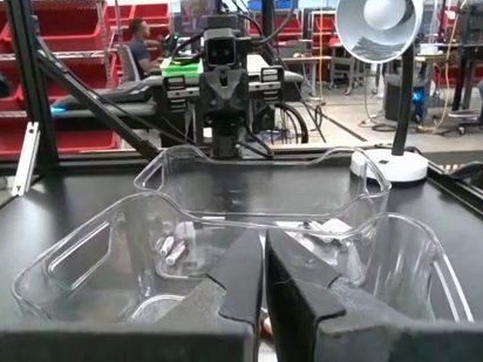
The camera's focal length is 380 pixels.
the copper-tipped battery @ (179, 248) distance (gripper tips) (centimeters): 26.9
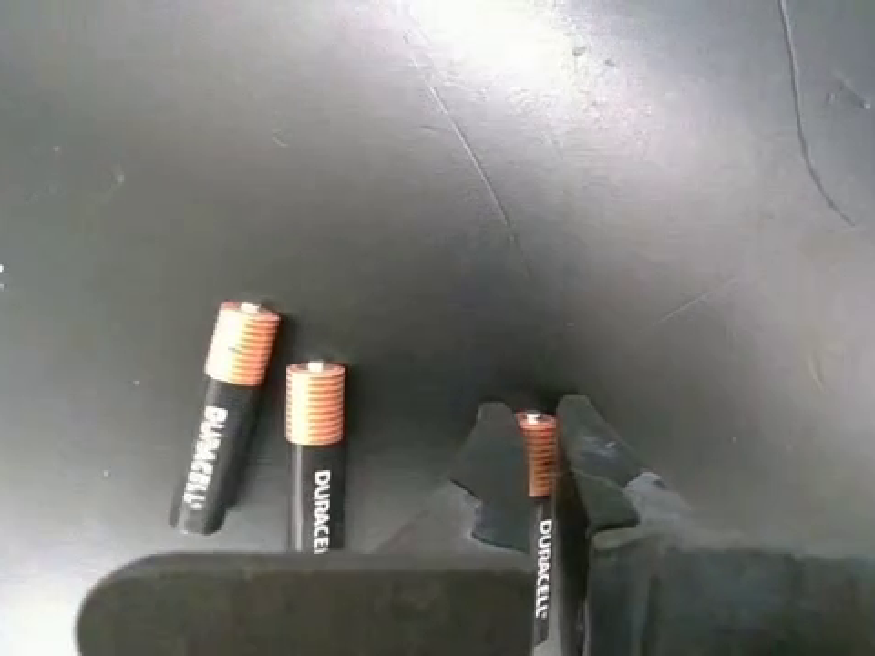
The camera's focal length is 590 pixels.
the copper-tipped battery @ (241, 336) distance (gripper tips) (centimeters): 5.3
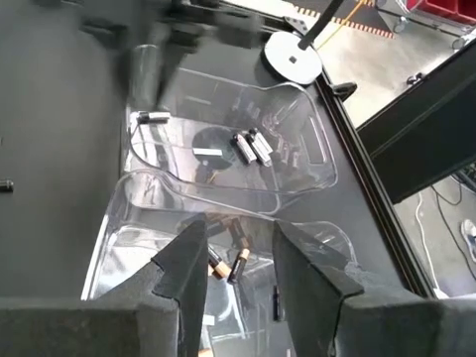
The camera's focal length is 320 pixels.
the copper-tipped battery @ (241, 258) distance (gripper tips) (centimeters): 28.1
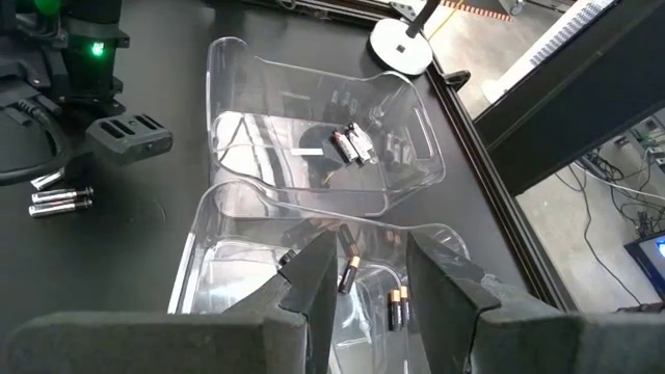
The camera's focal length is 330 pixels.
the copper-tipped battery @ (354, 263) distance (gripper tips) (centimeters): 26.9
